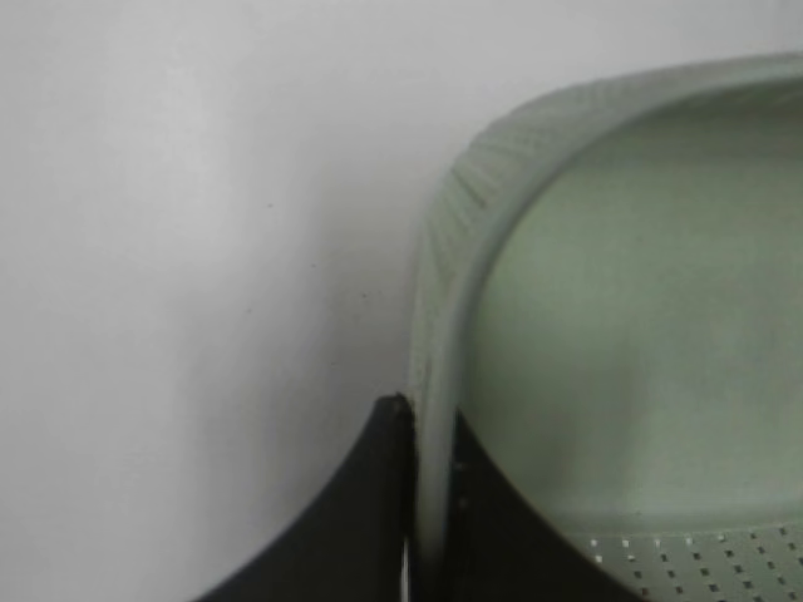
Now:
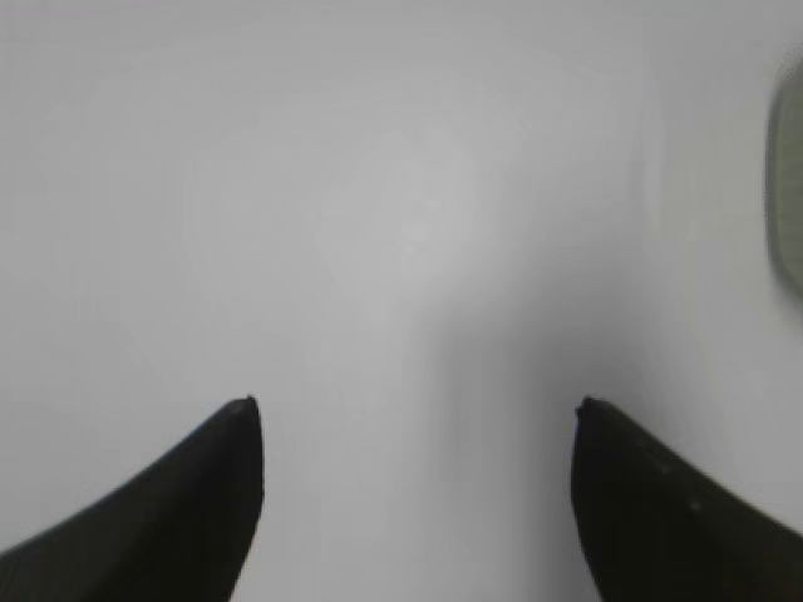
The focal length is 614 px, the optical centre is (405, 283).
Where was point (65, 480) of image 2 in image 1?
out of view
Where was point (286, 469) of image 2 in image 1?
out of view
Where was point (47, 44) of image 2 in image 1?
out of view
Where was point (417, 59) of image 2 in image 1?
out of view
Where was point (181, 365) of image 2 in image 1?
out of view
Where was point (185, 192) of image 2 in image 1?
out of view
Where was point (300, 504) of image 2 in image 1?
out of view
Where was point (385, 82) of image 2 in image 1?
out of view
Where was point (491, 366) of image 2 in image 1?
out of view
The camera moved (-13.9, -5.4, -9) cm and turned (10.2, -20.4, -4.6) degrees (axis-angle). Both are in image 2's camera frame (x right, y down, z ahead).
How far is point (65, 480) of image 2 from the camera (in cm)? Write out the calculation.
In image 1: out of view, so can't triangulate
Estimated depth: about 37.3 cm
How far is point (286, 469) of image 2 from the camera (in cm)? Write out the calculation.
In image 1: out of view, so can't triangulate
Estimated depth: about 35.2 cm
